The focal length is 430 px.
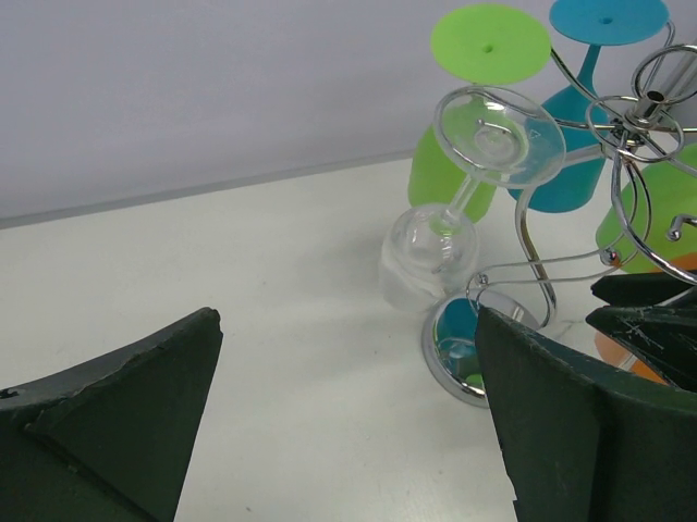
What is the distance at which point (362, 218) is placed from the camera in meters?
0.619

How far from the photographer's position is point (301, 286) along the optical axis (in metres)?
0.552

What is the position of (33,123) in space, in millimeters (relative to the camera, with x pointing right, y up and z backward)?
(-384, 173, -513)

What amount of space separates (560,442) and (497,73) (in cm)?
23.7

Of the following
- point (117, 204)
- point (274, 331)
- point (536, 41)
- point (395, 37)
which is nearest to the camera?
point (536, 41)

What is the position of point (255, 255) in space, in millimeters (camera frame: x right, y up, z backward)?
(-127, 14, -578)

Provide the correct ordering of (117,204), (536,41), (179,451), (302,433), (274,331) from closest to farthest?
(179,451) → (536,41) → (302,433) → (274,331) → (117,204)

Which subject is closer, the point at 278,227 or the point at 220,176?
the point at 278,227

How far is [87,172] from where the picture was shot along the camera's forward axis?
23.16 inches

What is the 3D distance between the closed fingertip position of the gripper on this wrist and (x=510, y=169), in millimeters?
123

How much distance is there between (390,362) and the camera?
49.7 cm

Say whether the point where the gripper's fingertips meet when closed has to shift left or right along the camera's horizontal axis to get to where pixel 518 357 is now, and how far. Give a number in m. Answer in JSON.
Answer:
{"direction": "right", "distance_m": 0.044}

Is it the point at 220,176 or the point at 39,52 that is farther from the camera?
the point at 220,176

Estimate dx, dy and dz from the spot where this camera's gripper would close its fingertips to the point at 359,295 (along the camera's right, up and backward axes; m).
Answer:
(0.014, -0.020, -0.398)

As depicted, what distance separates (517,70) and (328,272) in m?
0.356

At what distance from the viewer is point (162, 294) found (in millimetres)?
539

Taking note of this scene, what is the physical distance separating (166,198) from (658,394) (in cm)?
66.5

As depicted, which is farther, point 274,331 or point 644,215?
point 274,331

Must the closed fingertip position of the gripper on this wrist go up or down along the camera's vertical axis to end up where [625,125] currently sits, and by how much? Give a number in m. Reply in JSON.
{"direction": "up", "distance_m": 0.100}

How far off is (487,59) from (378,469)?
381mm

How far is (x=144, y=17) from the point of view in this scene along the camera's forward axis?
1.494 ft

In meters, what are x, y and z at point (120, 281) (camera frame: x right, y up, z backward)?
(-0.296, -0.020, -0.548)

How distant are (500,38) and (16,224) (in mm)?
664

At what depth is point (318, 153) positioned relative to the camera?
2.225ft

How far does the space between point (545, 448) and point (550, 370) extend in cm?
1.9

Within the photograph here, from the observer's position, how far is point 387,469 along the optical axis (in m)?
0.433

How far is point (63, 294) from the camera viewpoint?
53.5 cm
